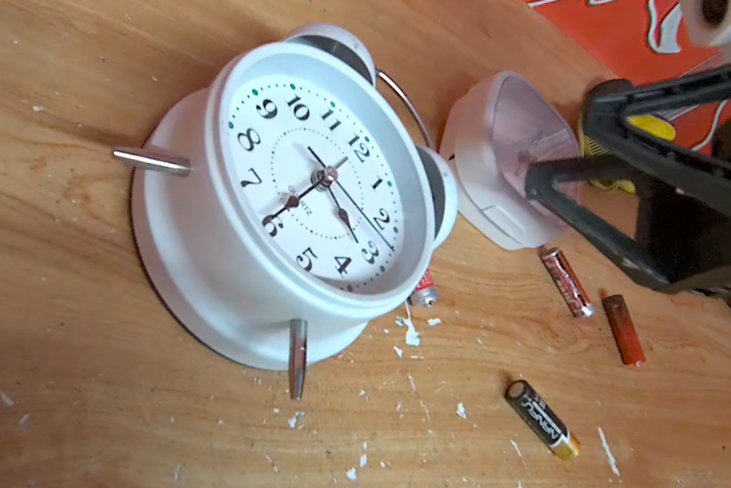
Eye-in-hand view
Suppose the white alarm stays put and the black-and-gold AA battery at column 544, row 422 is blown away from it. Would the black-and-gold AA battery at column 544, row 422 drift to the right in the photo?
yes
Which side of the black-and-gold AA battery at column 544, row 422 is the white alarm not on, left or right?
right
In a y-up frame laid over the photo, is the y component of the offset vector from the white alarm toward the black-and-gold AA battery at column 544, row 422 negative or positive?
negative
